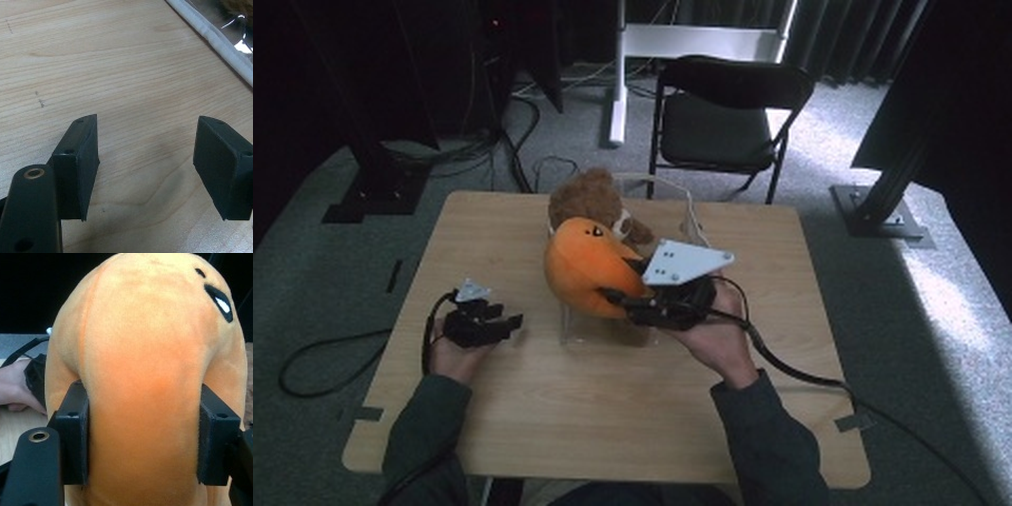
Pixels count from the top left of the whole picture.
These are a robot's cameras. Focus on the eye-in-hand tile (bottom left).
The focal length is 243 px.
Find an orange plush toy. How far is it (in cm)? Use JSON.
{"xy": [144, 365], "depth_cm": 7.9}
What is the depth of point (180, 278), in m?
0.090
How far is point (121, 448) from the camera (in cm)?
8.3
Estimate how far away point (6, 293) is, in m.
1.264
